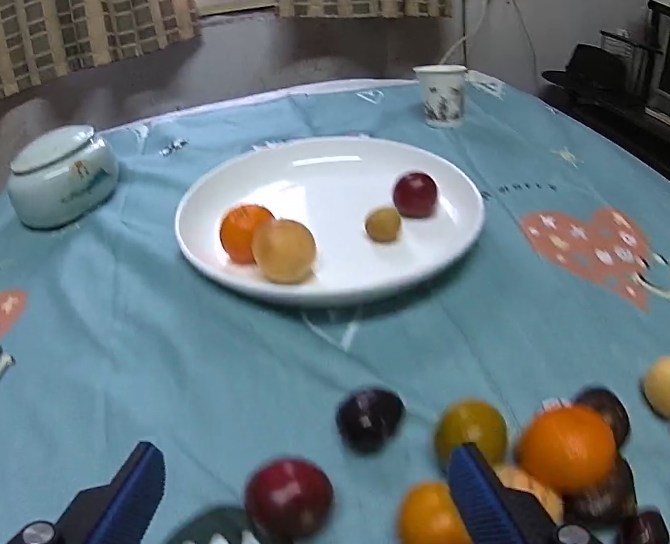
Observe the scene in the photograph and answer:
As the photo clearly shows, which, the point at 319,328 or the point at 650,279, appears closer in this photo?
the point at 319,328

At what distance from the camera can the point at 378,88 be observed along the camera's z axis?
0.692 meters

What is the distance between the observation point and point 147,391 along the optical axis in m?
0.244

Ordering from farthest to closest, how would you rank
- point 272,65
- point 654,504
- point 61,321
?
point 272,65 → point 61,321 → point 654,504

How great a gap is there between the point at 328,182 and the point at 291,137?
151 mm

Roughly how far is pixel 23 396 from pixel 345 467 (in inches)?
8.69

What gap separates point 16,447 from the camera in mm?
204

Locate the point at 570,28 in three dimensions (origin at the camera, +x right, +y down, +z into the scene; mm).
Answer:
(815, -864, 1187)

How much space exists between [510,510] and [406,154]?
391 mm

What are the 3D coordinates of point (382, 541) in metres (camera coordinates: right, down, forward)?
(0.024, 0.123, 0.174)

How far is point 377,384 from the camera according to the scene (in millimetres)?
247

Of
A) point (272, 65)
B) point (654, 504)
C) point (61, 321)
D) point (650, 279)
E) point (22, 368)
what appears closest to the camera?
point (654, 504)

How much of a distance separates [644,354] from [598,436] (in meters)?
0.151

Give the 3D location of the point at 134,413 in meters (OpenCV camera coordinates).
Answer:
(-0.119, 0.082, 0.231)

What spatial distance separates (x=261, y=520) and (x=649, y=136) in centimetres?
130.5

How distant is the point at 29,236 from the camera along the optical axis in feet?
1.325

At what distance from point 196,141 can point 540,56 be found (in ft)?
4.119

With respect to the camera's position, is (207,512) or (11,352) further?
(11,352)

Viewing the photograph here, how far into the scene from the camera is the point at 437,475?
7.93 inches

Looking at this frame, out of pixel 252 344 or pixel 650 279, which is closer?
pixel 252 344

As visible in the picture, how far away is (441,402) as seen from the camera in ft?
0.776

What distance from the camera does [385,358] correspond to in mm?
263

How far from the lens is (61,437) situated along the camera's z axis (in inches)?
8.38
